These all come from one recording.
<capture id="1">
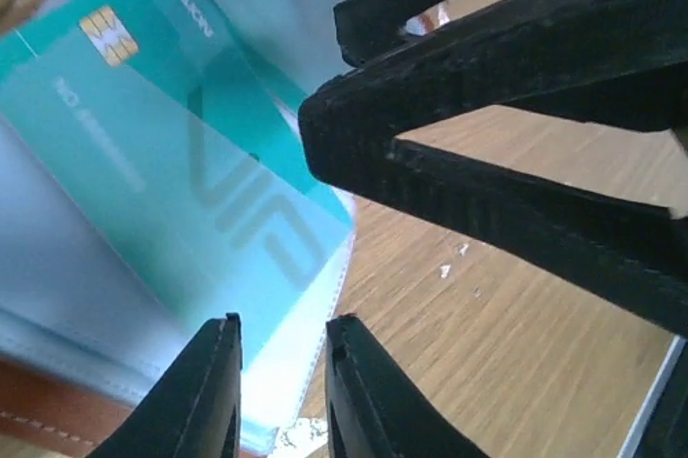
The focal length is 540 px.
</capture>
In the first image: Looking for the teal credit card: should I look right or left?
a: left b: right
a
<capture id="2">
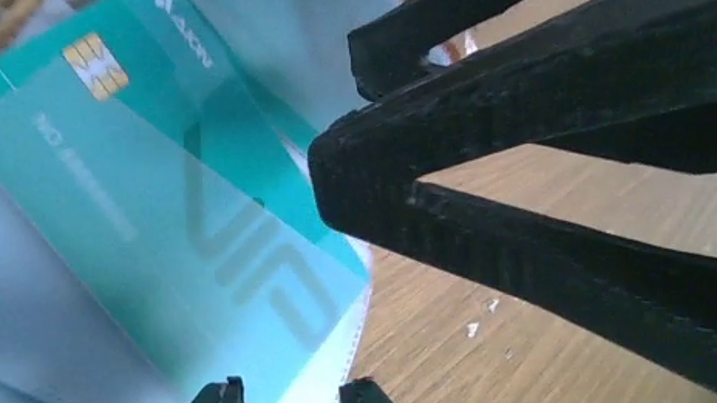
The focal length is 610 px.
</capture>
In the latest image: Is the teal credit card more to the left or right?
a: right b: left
b
